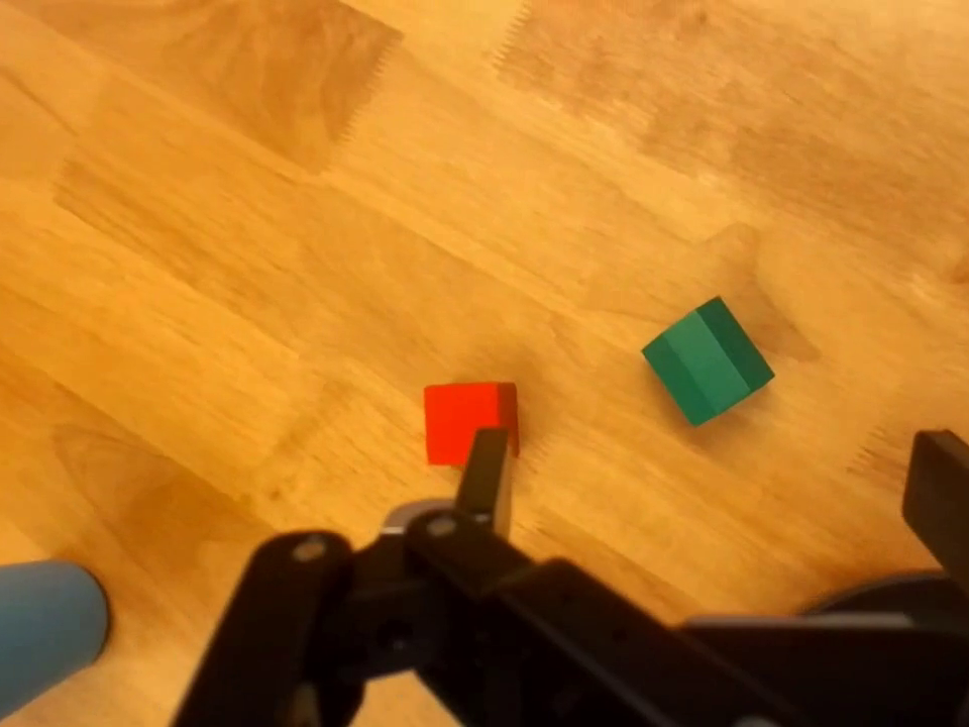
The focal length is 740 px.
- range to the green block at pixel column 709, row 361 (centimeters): 28
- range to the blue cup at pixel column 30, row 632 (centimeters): 32
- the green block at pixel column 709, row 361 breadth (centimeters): 4
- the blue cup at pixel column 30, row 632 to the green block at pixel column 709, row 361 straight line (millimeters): 311
